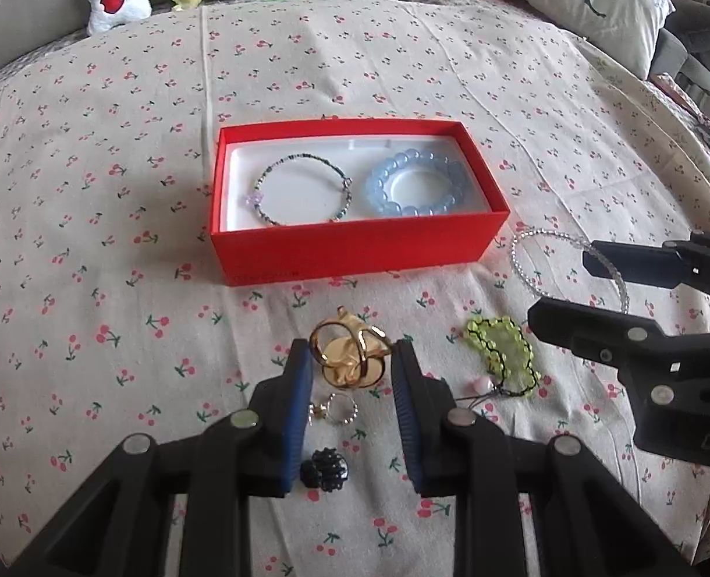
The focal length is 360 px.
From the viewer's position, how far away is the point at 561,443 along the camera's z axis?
66 millimetres

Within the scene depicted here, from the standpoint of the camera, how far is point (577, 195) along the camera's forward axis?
0.981 feet

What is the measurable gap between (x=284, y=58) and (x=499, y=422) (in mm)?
388

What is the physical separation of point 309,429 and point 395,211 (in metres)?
0.136

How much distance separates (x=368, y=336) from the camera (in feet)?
0.431

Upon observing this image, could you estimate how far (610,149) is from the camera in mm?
349

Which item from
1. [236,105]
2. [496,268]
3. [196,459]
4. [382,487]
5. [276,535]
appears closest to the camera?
[196,459]

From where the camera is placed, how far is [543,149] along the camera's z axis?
0.323 metres

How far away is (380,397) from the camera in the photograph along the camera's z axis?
196 millimetres

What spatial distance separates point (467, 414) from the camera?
0.261 ft

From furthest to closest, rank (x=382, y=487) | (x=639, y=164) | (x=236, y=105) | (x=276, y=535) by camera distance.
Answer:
(x=639, y=164)
(x=236, y=105)
(x=382, y=487)
(x=276, y=535)

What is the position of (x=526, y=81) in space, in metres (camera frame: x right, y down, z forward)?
(0.243, -0.283, 0.398)

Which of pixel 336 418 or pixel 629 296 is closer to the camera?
pixel 336 418

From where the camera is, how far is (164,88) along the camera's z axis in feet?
0.957

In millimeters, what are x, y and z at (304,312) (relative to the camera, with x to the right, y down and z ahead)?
(-31, 15, 217)

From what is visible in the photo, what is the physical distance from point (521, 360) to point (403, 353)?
141 mm

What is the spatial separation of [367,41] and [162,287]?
358 millimetres

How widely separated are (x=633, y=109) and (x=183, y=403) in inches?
25.87

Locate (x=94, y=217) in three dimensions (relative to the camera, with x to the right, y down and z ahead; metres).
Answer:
(-0.205, -0.052, 0.224)

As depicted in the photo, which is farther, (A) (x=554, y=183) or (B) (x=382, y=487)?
(A) (x=554, y=183)

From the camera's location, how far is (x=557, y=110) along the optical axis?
1.230 ft

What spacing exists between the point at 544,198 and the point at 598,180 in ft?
0.350

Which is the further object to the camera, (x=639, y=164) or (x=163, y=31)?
(x=639, y=164)
